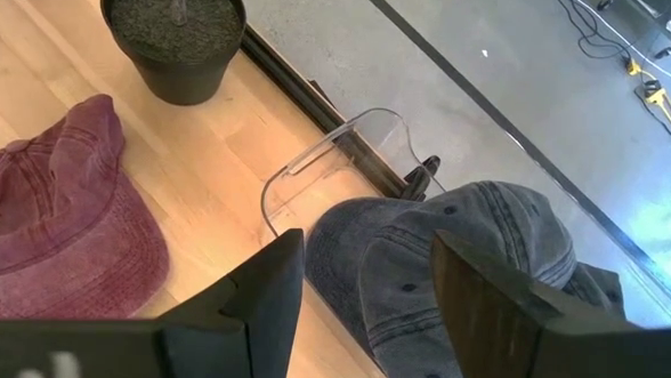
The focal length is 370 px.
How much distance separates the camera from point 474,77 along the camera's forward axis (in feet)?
5.786

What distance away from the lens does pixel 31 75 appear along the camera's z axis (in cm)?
36.4

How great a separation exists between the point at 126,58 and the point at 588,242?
1866mm

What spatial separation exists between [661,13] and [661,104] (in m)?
0.562

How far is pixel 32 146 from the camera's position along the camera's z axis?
0.332 metres

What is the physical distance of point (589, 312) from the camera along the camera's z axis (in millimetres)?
61

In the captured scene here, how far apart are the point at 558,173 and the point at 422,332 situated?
1.793 meters

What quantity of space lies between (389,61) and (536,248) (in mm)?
1526

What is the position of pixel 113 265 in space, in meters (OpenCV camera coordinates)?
(-0.179, 0.062, 0.297)

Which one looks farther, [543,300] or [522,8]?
[522,8]

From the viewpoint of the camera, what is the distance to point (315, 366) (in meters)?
0.355

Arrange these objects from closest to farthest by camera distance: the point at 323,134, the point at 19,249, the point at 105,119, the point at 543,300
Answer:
1. the point at 543,300
2. the point at 19,249
3. the point at 105,119
4. the point at 323,134

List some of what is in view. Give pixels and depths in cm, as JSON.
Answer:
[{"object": "dark grey hat", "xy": [470, 218], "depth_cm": 25.9}]

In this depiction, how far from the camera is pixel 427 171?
1.400 ft

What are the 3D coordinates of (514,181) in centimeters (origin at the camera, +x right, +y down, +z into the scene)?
(78.0, -3.5, 162.3)

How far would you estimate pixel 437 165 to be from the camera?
17.24 inches

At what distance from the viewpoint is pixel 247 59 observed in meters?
0.451
